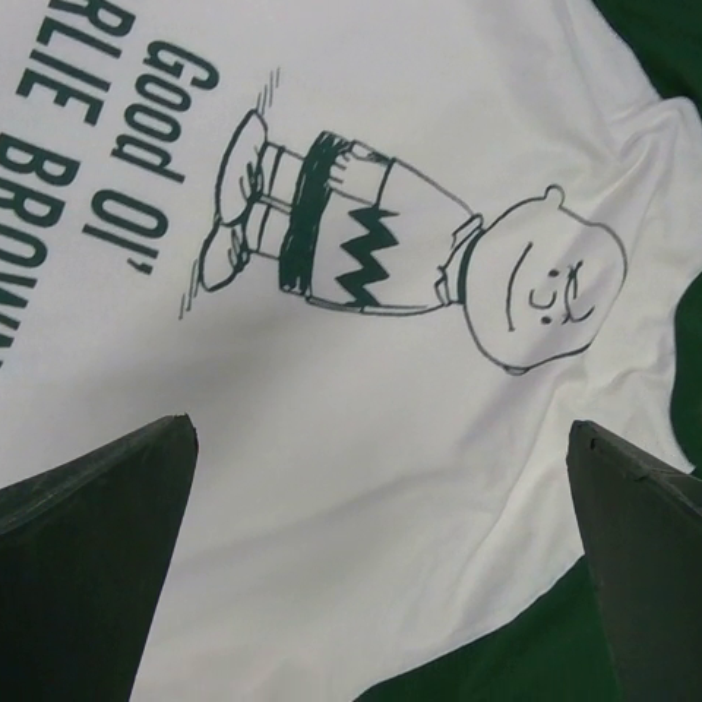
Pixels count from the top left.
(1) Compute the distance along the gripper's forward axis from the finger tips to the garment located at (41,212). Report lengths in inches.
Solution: 4.7in.
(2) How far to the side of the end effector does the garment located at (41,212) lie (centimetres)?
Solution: 13.9cm left.
